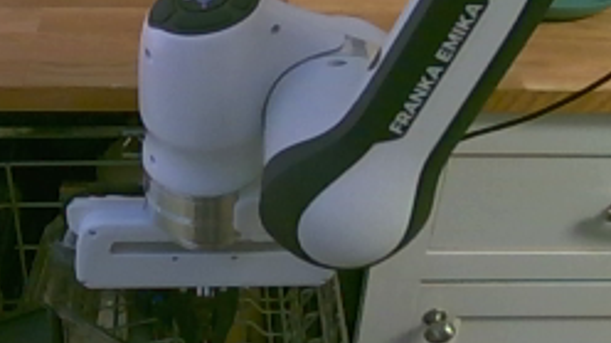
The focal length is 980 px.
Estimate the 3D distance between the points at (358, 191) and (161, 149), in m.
0.16
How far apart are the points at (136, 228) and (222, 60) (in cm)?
17.6
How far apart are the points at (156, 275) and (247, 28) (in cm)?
23.8
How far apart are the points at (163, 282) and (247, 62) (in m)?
0.22
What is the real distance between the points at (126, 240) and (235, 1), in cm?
21.6
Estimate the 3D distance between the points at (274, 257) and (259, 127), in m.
0.13
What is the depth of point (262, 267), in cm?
74.6
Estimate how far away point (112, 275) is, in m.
0.76
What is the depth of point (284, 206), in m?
0.56
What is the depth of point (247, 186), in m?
0.67
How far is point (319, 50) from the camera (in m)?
0.61
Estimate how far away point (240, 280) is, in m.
0.76
